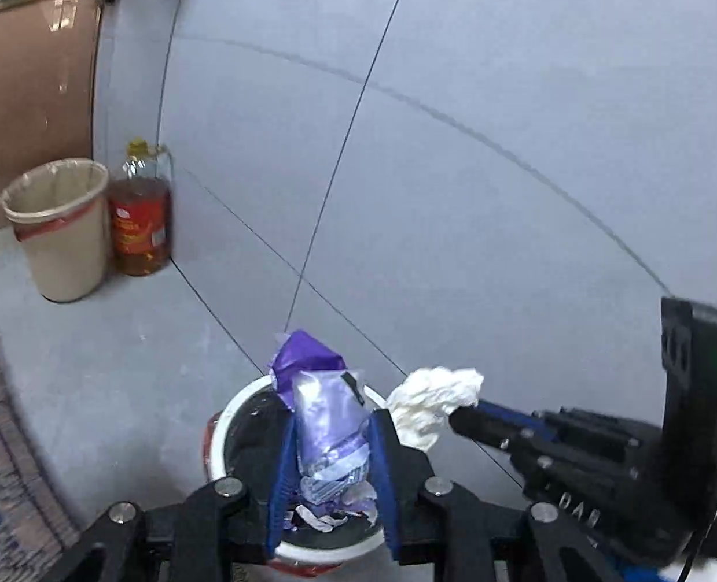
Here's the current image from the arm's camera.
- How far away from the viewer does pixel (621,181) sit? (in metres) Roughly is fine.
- about 0.23 metres
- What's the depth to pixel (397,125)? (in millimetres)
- about 358 millimetres
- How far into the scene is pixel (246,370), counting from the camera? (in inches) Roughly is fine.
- about 29 inches
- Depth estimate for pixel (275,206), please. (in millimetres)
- about 529 millimetres
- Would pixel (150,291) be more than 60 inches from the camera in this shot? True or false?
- false
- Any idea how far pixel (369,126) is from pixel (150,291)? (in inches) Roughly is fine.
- about 28 inches
